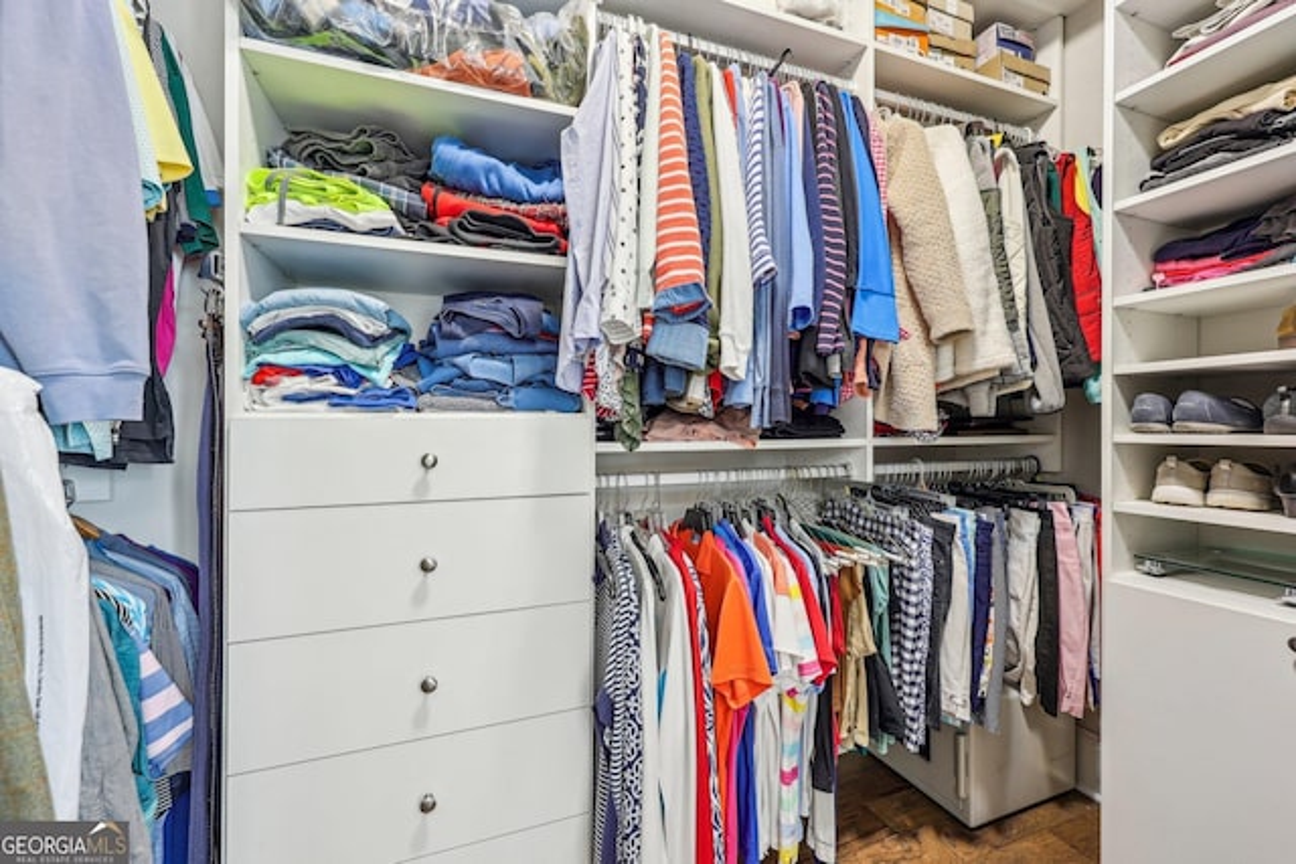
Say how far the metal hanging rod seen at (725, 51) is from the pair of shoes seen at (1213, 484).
1370 mm
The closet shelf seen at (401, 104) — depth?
1258 mm
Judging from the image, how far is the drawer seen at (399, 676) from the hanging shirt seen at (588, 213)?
887 mm
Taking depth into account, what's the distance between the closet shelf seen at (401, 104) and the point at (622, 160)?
450 mm
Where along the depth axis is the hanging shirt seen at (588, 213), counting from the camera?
1193 mm
